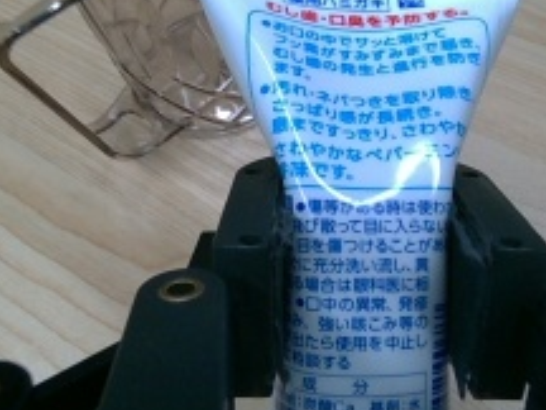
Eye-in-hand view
distance from camera to the white toothpaste tube at (360, 196): 8.6 centimetres.
the spot at pixel (223, 165) compared to the spot at pixel (243, 383), nearer: The spot at pixel (243, 383).
straight-line distance the spot at pixel (243, 383) to the white toothpaste tube at (360, 196): 3.3 centimetres.
foreground pick, the spot at pixel (104, 168) vs the spot at pixel (527, 355): The spot at pixel (527, 355).
depth reading for the spot at pixel (446, 132): 8.5 centimetres.
